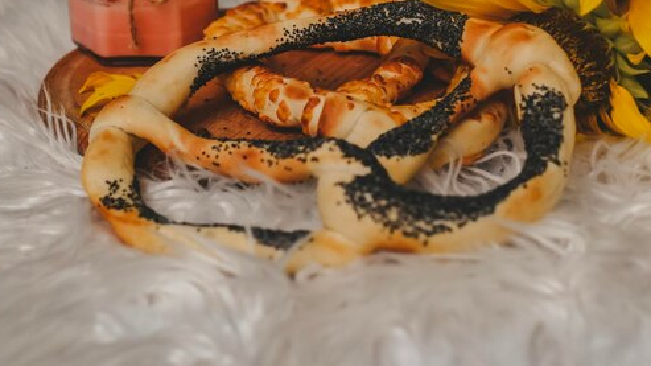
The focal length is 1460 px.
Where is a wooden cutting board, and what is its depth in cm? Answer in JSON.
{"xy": [213, 93], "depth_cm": 56.3}
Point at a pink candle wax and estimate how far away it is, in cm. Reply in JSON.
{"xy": [148, 17], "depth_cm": 58.8}
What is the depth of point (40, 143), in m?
0.540
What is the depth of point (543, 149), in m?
0.475
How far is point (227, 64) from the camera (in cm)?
53.5
